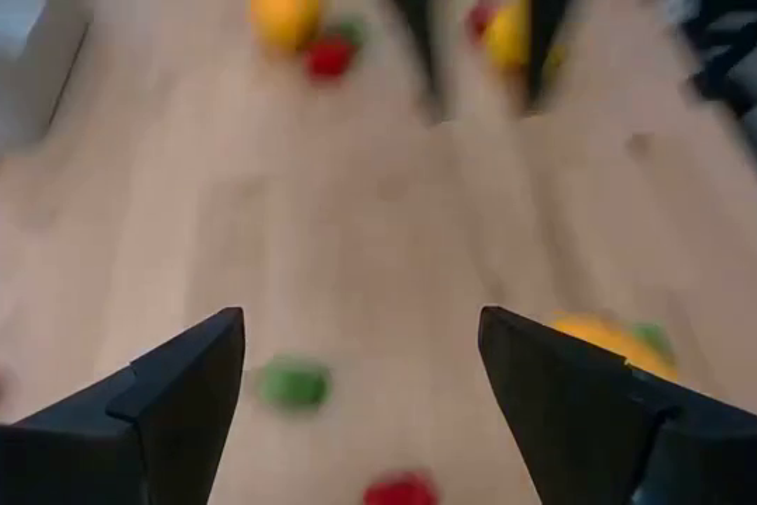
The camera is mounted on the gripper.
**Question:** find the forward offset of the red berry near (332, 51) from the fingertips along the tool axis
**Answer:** 30 cm

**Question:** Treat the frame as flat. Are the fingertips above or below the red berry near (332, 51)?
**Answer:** Below

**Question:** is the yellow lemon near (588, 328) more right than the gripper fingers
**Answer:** Yes

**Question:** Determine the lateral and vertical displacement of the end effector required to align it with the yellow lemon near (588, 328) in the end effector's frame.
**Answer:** Right 12 cm; down 6 cm

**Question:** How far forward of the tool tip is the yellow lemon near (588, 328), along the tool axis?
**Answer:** 11 cm

